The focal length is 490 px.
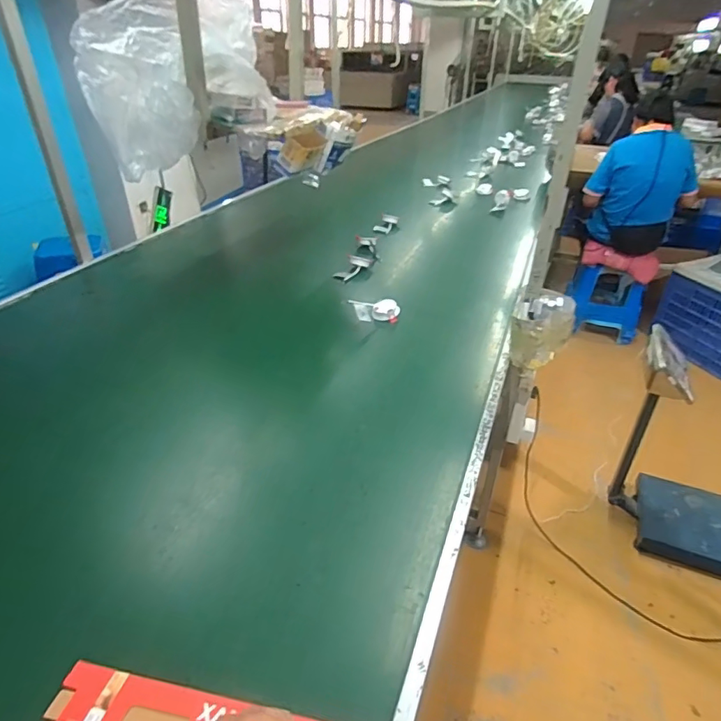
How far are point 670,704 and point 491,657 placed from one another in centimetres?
42.3

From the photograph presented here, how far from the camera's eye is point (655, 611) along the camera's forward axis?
1335 millimetres

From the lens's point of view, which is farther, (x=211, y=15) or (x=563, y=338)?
(x=211, y=15)

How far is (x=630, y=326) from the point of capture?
8.311 feet

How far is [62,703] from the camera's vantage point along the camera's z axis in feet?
1.77

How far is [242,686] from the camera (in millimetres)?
581

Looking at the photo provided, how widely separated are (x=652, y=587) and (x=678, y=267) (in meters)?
1.69

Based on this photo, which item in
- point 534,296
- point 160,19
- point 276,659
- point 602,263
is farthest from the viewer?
point 602,263

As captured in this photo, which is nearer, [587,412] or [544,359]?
[544,359]

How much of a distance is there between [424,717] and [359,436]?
0.74 m

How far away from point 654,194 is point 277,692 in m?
2.38

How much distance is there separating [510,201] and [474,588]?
1.57 m

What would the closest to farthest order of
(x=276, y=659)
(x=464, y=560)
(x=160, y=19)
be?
(x=276, y=659) < (x=160, y=19) < (x=464, y=560)

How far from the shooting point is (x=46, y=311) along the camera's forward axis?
4.538 feet

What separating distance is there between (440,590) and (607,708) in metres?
0.87

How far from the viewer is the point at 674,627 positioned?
4.283ft

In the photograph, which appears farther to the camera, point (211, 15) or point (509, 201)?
point (509, 201)

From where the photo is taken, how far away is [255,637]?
2.057ft

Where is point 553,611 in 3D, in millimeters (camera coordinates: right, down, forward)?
(545, 708, 1353)

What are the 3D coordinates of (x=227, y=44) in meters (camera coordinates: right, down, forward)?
(-0.342, -0.812, 1.268)

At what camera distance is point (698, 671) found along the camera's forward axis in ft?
3.98

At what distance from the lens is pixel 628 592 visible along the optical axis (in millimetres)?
1378

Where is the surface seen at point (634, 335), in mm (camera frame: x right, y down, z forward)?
(1453, -132, 2554)
